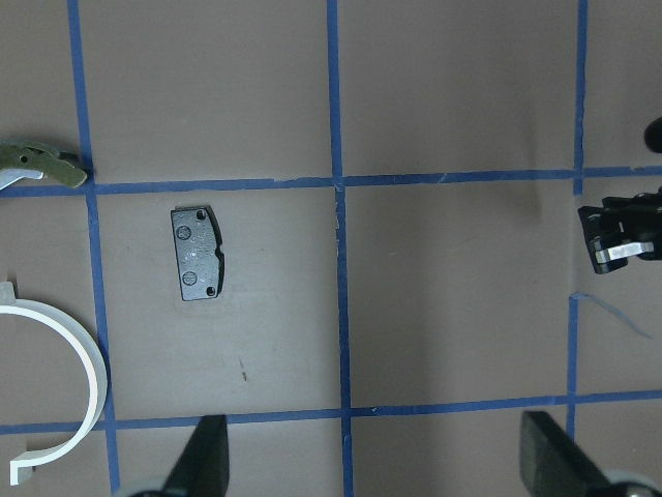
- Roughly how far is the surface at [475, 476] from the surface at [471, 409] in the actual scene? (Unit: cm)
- Approximately 7.7 cm.
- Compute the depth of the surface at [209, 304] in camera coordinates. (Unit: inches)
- Approximately 18.9 in.
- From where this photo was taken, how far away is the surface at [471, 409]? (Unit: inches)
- Approximately 19.9 in.
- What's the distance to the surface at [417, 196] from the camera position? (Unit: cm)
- Approximately 47.8 cm.
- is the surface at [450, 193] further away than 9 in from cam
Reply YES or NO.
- YES.
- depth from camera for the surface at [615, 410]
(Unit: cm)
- Approximately 51.5 cm.
